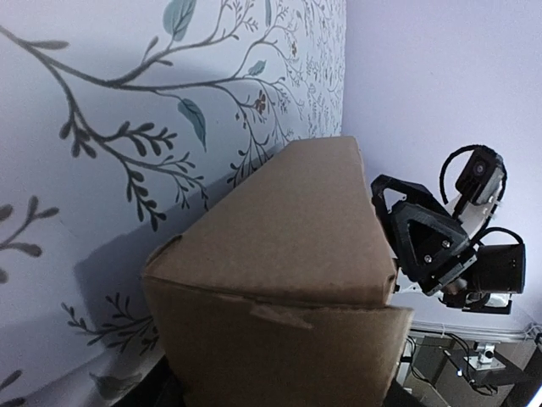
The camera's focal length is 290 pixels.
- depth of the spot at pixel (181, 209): 11.0 centimetres.
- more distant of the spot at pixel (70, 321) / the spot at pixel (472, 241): The spot at pixel (472, 241).
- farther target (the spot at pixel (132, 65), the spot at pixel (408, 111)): The spot at pixel (408, 111).
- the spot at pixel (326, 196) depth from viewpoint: 9.3 centimetres.
